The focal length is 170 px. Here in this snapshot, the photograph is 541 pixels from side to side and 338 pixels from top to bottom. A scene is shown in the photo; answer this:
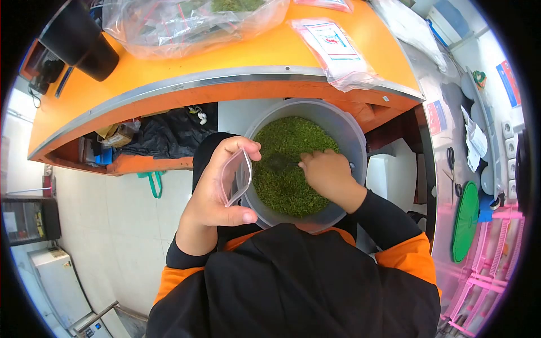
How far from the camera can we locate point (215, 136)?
2.916ft

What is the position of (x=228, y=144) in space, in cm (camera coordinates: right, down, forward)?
(-3.6, -2.7, 17.0)

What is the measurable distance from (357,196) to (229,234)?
0.284 m

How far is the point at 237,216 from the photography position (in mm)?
153

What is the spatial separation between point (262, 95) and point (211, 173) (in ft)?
0.468

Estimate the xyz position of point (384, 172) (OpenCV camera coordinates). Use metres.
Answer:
(0.456, 0.002, 0.549)

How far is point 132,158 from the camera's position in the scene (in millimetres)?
888

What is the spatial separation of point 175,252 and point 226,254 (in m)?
0.109

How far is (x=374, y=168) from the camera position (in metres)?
0.529

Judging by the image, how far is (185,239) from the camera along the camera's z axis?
0.716 feet

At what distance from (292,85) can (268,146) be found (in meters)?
0.212

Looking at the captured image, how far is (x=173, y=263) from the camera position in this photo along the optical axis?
0.254m

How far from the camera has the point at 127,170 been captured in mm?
889

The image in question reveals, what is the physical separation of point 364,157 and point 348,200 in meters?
0.113

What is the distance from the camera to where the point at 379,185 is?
53.3 cm

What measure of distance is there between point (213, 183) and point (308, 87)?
19.3cm

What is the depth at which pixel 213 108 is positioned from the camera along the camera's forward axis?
0.880 meters

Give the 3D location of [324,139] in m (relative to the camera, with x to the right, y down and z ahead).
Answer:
(0.140, -0.077, 0.387)
